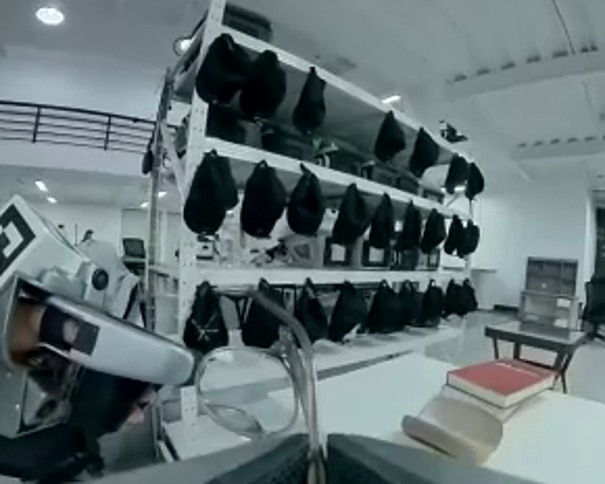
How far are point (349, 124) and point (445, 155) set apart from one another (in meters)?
0.771

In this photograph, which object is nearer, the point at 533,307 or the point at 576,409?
the point at 576,409

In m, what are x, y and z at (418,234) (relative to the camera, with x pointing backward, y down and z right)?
(-1.565, -0.044, 0.597)

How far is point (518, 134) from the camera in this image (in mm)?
3584

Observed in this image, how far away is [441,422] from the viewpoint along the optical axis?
1.608 ft

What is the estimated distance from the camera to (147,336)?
176 millimetres

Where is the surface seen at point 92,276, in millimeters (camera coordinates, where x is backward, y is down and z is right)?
(-227, 24, -166)

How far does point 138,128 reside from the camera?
5.744 meters

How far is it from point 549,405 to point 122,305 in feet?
4.786

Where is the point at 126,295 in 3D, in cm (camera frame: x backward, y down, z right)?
(-118.1, 20.2, -71.3)

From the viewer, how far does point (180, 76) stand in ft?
4.243

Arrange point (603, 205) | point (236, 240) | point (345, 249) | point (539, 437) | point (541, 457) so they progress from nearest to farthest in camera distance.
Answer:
point (541, 457)
point (539, 437)
point (236, 240)
point (345, 249)
point (603, 205)

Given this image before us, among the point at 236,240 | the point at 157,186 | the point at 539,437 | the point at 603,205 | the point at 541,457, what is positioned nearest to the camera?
the point at 541,457

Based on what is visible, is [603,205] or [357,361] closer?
[357,361]

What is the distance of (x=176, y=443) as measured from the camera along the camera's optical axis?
1.236 meters

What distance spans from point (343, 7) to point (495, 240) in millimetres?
4521

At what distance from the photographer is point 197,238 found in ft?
3.182

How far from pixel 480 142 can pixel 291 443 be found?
4.266 metres

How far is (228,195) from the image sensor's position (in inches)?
36.57

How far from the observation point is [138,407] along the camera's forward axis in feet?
0.659

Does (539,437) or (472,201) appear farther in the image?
(472,201)

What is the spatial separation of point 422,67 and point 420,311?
2.321 meters

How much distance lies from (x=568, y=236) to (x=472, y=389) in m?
5.064
